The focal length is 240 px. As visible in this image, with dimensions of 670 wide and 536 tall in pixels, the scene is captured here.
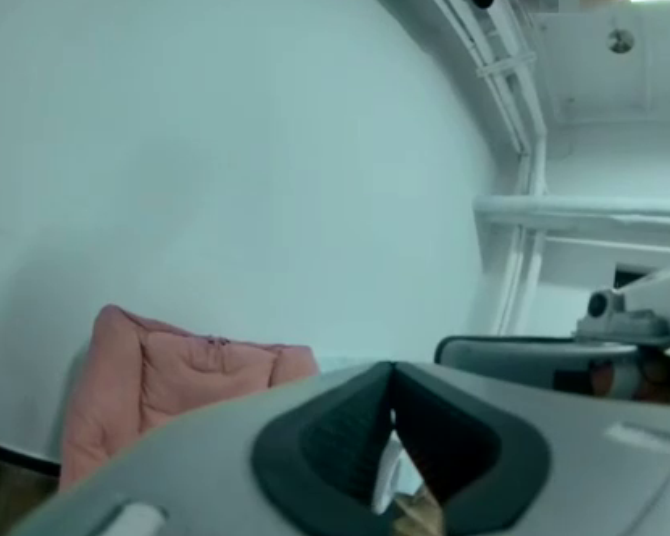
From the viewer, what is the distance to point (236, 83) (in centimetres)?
75.6

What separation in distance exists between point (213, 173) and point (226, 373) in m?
0.65

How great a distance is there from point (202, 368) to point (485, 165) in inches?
95.85

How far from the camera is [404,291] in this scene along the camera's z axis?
1.46m

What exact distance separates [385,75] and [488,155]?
141.2 centimetres

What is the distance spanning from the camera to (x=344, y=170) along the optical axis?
108.0cm

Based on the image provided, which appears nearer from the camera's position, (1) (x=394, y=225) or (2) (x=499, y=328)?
(1) (x=394, y=225)

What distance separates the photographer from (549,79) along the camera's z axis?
1173mm

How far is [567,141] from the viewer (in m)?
1.44

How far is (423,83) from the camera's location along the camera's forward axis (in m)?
1.26

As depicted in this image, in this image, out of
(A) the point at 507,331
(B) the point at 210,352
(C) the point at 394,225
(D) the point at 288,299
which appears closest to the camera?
(B) the point at 210,352

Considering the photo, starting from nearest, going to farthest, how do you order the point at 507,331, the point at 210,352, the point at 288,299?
the point at 210,352 → the point at 288,299 → the point at 507,331

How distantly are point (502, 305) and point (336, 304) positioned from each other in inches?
57.74

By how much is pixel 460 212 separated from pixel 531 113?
1.03 m

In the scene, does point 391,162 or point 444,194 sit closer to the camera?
point 391,162

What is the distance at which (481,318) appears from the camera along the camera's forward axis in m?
1.97

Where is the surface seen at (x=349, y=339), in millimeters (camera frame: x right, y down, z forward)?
(70, 380, 1269)

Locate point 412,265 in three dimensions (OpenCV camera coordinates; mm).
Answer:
(478, -11, 1457)

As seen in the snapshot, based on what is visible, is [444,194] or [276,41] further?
[444,194]

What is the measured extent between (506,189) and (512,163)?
310 mm

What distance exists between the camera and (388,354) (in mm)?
1464

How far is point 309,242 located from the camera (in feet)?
3.46

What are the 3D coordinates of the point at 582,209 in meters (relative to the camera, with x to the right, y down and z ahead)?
(1.654, -0.372, 1.108)
